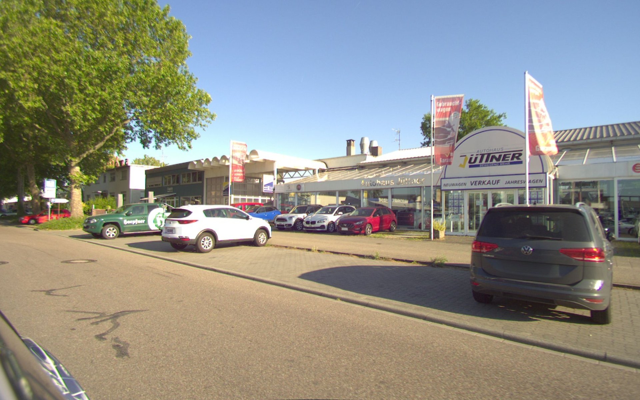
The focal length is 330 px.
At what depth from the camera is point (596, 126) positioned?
82.7 feet

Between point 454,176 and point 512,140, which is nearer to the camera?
point 512,140

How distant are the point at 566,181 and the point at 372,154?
63.2ft

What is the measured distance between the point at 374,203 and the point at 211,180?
57.6 feet

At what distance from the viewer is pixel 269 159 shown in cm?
2795

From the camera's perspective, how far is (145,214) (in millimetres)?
18001

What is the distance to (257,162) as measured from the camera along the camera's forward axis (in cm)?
2868

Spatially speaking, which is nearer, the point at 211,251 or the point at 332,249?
the point at 211,251

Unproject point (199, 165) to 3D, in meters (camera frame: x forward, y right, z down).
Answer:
(33.89, -11.73, -3.32)

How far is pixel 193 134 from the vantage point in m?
25.1

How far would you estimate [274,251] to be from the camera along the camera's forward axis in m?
12.9

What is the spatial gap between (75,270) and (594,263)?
34.8 ft

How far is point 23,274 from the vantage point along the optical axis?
783 centimetres

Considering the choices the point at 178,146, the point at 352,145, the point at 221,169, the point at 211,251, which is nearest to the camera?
the point at 211,251

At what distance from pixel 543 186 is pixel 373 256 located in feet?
26.6

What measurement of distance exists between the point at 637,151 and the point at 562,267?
2025 centimetres

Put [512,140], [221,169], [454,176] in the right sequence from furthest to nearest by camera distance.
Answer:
[221,169], [454,176], [512,140]

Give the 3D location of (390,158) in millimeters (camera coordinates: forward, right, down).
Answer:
(30442, 6866, -3558)

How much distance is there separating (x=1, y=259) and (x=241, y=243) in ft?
23.6

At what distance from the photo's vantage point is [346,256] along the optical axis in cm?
1119

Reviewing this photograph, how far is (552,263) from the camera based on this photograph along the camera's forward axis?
435cm

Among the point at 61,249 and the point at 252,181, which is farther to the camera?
the point at 252,181

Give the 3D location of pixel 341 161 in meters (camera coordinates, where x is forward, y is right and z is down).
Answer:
(32.44, 2.60, -3.57)
